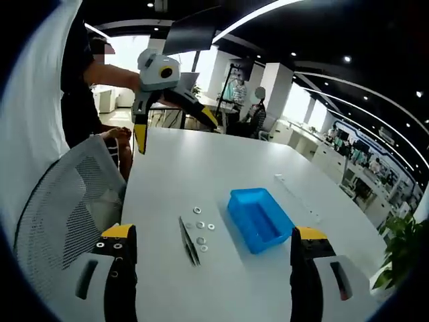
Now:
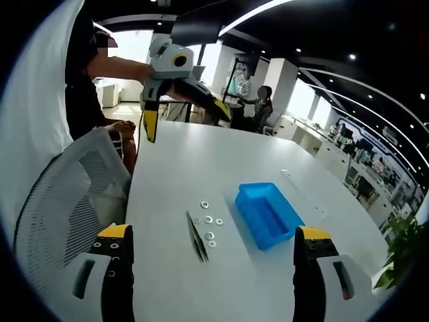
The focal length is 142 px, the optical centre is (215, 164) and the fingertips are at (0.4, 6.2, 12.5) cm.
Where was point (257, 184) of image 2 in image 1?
[249, 190]
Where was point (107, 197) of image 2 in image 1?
[104, 202]
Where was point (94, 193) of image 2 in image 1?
[90, 199]
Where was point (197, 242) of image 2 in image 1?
[189, 247]
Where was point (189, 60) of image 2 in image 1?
[175, 72]
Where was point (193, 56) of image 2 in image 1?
[179, 67]
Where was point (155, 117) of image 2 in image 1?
[144, 130]
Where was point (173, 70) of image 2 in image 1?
[161, 82]
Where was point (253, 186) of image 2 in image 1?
[245, 192]
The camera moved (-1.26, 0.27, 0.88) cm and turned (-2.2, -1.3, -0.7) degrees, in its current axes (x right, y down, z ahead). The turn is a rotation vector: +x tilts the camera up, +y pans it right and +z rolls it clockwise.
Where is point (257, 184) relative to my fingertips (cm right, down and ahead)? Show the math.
In image 1: (249, 190)
Lens distortion: small
Without the rotation = (249, 190) rotated by (2.2, 1.3, 0.7) degrees = (252, 185)
Shift in x = 252 − 257 = -5 px, too small to triangulate
Depth ≈ 36.9 cm
Right of the camera ≈ 11.3 cm
Down from the camera ≈ 5.5 cm
Offset = (right, down, depth) − fingertips = (11.3, 5.5, 36.9) − (0.4, 6.2, 12.5) = (10.9, -0.7, 24.4) cm
Would the fingertips close on that exact spot? no
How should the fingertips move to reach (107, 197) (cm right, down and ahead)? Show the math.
In image 1: (104, 202)
Lens distortion: too large to triangulate
Depth ≈ 24.0 cm
Right of the camera ≈ -23.6 cm
Down from the camera ≈ 7.3 cm
Offset = (right, down, depth) − fingertips = (-23.6, 7.3, 24.0) − (0.4, 6.2, 12.5) = (-24.0, 1.1, 11.5) cm
Would the fingertips close on that exact spot? no
